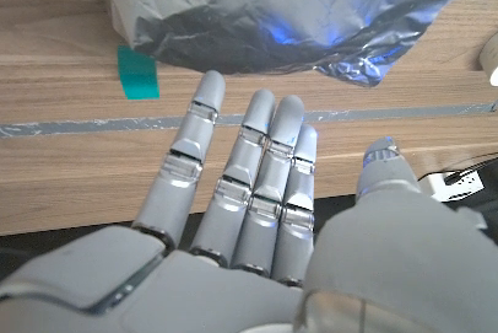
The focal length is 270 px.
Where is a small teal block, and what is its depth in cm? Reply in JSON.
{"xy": [135, 64], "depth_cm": 20.7}
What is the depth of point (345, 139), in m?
0.399
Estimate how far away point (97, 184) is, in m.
0.377
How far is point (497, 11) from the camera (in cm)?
25.2
